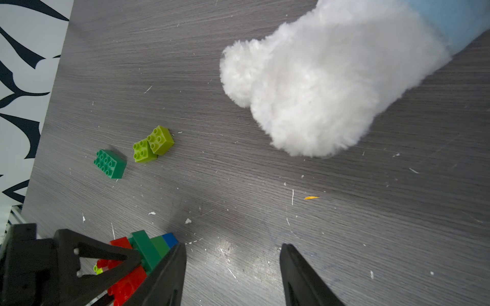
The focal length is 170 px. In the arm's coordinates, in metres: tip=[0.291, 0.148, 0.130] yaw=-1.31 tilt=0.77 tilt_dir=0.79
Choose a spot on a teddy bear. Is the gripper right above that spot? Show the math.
Teddy bear: at (318, 87)
Spot straight below the gripper: (282, 219)
Offset right in the picture ≈ 0.045 m
Offset up in the picture ≈ 0.070 m
Picture right, in the arm's axes = (cos(yaw), sin(yaw)) = (cos(-1.31), sin(-1.31)) = (0.258, -0.966)
Picture up, in the arm's axes = (-sin(yaw), cos(yaw)) = (0.966, 0.258)
Move = offset right × picture right + offset up × picture up = 0.045 × (0.258, -0.966) + 0.070 × (0.966, 0.258) = (0.079, -0.025) m
Target = tip + move = (0.291, 0.148) + (0.079, -0.025) = (0.370, 0.123) m
Length of the move = √(0.079² + (-0.025)²) = 0.083 m
Lined up (within 0.02 m)? 0.083 ≥ 0.02, so no
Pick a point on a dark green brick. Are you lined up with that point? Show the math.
Dark green brick: at (110, 163)
Spot straight below the gripper: (282, 219)
Offset right in the picture ≈ -0.310 m
Offset up in the picture ≈ 0.072 m
Picture right, in the arm's axes = (cos(yaw), sin(yaw)) = (cos(-1.31), sin(-1.31)) = (0.258, -0.966)
Picture up, in the arm's axes = (-sin(yaw), cos(yaw)) = (0.966, 0.258)
Move = offset right × picture right + offset up × picture up = -0.310 × (0.258, -0.966) + 0.072 × (0.966, 0.258) = (-0.010, 0.318) m
Target = tip + move = (0.291, 0.148) + (-0.010, 0.318) = (0.281, 0.466) m
Length of the move = √((-0.010)² + 0.318²) = 0.318 m
Lined up (within 0.02 m)? 0.318 ≥ 0.02, so no
